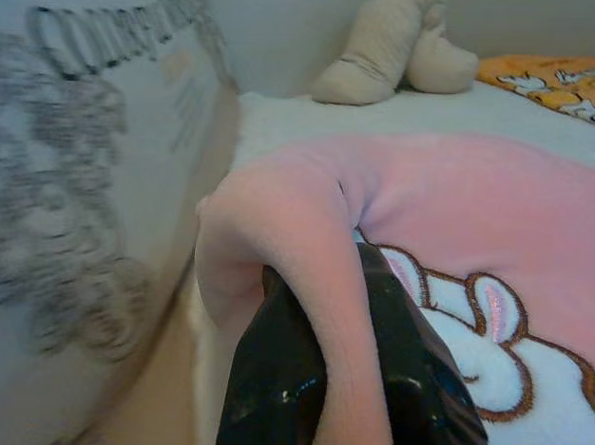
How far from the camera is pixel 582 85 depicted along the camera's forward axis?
3.388 ft

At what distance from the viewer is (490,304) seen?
0.355 feet

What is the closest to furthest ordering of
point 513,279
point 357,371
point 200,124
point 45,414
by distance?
point 357,371 → point 513,279 → point 45,414 → point 200,124

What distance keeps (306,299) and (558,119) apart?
3.427 feet

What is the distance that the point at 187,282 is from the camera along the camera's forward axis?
1.458ft

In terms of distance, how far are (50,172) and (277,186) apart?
0.808ft

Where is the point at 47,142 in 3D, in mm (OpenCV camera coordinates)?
(-171, -55, 268)

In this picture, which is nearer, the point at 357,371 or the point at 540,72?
the point at 357,371

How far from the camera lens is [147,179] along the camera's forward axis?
41.2cm

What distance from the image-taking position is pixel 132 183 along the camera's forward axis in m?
0.37

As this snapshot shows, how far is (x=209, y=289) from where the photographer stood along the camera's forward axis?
12.3 cm

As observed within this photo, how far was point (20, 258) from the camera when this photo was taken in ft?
0.72

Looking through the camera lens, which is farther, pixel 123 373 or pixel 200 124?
pixel 200 124

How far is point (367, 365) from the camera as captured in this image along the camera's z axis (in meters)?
0.06

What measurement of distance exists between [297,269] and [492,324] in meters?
0.07

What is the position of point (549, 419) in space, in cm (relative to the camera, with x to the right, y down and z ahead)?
(5.6, 4.4, 8.7)

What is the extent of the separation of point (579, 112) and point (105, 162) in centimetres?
100.3

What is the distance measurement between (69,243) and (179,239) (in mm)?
198

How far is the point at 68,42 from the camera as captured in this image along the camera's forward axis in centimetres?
32.6

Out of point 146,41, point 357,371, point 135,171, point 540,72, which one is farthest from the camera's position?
point 540,72

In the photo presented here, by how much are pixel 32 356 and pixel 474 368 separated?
22.6 cm

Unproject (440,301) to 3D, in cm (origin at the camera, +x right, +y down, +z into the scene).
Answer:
(4.0, 2.2, 11.0)
